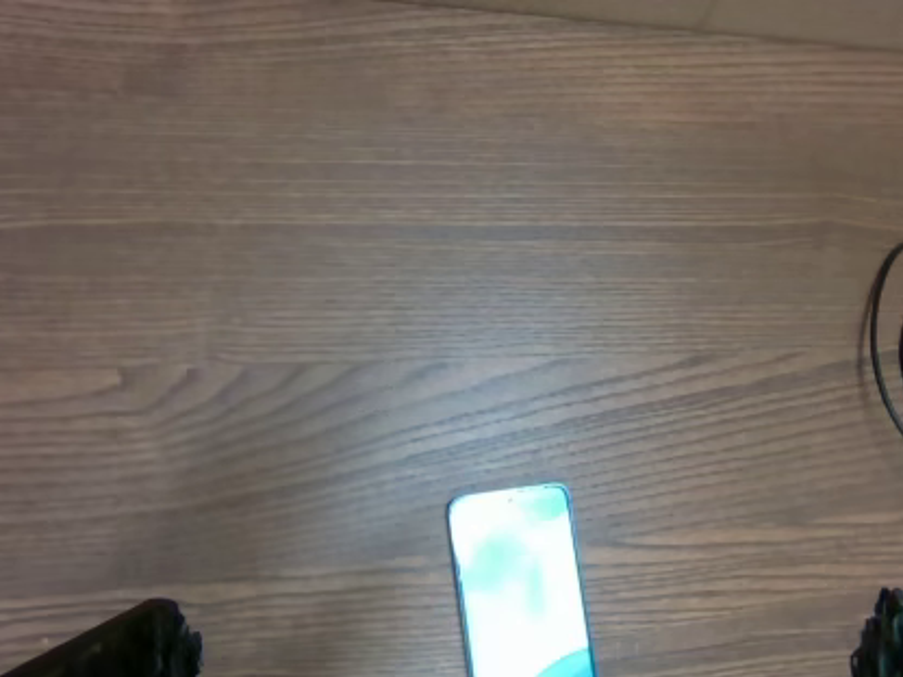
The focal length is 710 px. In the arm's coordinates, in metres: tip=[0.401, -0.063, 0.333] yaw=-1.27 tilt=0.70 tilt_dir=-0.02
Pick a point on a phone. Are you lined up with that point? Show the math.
Phone: at (530, 669)
Going straight down, the gripper lands at: (385, 562)
Error right in the picture: about 0.086 m
Error up in the picture: about -0.061 m
Picture right, in the arm's axes = (cos(yaw), sin(yaw)) = (cos(-1.27), sin(-1.27)) = (0.296, -0.955)
Picture up, in the arm's axes = (-sin(yaw), cos(yaw)) = (0.955, 0.296)
Move = error right * picture right + error up * picture up = 0.086 * (0.296, -0.955) + (-0.061) * (0.955, 0.296) = (-0.033, -0.100) m
Target = tip + move = (0.401, -0.063) + (-0.033, -0.100) = (0.368, -0.163) m
Distance to move = sqrt((-0.033)^2 + (-0.100)^2) = 0.105 m
Lined up (within 0.02 m)? 0.105 >= 0.02, so no
